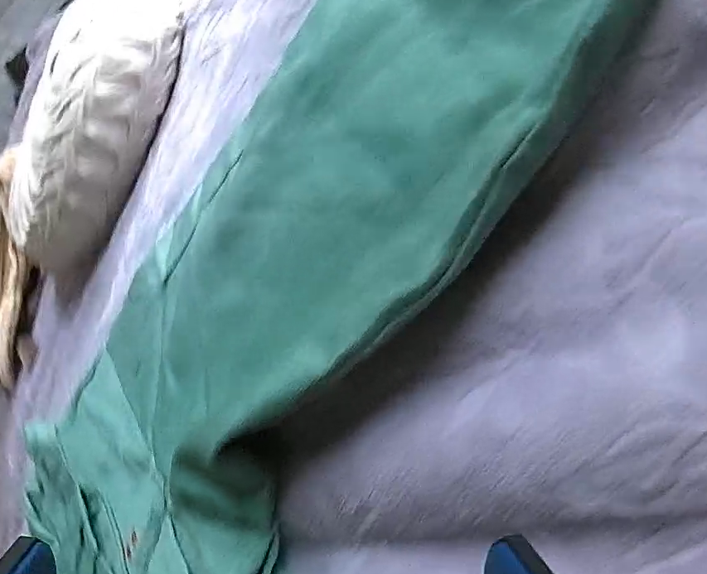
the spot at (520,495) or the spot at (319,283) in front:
the spot at (520,495)
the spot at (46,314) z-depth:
628mm
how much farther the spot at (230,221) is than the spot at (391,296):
84mm
